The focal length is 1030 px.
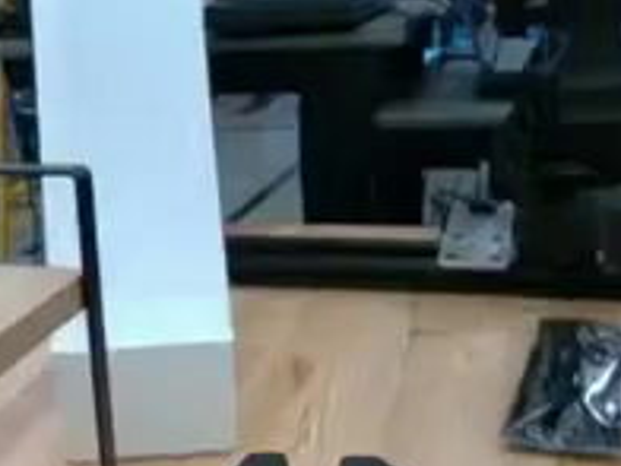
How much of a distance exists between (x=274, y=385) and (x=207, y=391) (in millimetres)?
100

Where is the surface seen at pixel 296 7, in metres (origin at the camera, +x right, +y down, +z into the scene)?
(-0.019, -0.247, 1.167)

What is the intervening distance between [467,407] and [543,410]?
4.5cm

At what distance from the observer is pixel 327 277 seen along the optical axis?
31.18 inches

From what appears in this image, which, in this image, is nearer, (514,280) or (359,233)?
(514,280)

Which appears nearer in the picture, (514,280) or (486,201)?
(514,280)

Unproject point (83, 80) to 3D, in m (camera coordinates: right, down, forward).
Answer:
(-0.124, -0.082, 0.560)

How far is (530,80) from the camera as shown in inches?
27.34

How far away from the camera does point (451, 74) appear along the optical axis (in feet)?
4.23

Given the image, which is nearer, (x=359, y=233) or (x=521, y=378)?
(x=521, y=378)

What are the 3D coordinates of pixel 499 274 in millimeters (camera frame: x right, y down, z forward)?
(135, 31, 757)

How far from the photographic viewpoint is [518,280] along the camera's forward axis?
754 millimetres

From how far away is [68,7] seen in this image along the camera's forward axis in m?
0.57

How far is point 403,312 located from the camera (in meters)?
0.73

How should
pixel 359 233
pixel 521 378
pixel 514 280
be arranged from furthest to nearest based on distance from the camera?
pixel 359 233
pixel 514 280
pixel 521 378

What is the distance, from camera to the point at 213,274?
0.53m

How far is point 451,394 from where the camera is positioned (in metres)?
0.59

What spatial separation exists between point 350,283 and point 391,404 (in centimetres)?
21.4

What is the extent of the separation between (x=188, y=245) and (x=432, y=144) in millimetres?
564

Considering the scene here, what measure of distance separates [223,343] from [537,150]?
29.8cm

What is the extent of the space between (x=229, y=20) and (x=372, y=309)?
0.54 metres

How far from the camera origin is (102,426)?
34.0 cm

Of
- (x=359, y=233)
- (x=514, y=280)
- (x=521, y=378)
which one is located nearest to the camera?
(x=521, y=378)
